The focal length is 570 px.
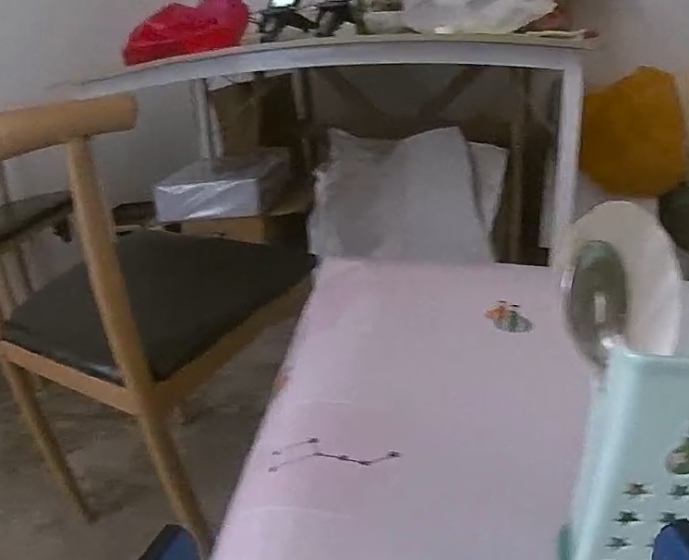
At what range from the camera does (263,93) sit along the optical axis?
187.9cm

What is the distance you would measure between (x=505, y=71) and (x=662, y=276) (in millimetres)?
1781

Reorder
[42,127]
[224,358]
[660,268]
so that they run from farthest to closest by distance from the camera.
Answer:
[224,358]
[42,127]
[660,268]

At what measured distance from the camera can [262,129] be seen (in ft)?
6.35

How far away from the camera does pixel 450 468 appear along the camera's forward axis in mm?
317

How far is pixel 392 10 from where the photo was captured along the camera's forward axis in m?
1.21

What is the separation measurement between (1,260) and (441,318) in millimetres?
1179

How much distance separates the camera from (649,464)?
17.5cm

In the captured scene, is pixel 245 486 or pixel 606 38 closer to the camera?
pixel 245 486

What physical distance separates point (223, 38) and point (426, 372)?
3.481 feet

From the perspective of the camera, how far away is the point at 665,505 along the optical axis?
7.15 inches

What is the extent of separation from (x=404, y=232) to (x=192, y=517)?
108.3cm

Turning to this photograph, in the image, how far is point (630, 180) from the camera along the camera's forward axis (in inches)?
62.61

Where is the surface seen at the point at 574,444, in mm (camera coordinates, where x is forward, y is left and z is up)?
(324, -143, -101)

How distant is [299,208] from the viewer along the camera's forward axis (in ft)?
4.70

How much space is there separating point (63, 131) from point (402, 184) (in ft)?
3.92

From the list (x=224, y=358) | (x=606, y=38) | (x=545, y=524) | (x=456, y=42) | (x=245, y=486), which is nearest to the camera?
(x=545, y=524)

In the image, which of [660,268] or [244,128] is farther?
[244,128]

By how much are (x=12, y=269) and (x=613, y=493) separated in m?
1.83

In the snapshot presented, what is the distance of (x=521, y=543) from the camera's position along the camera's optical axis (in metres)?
0.26

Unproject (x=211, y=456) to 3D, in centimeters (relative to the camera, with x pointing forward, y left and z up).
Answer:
(106.5, 27.1, -33.7)

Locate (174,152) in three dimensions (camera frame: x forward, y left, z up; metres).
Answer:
(2.096, 0.661, 0.505)

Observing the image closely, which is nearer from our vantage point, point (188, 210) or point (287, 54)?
point (287, 54)
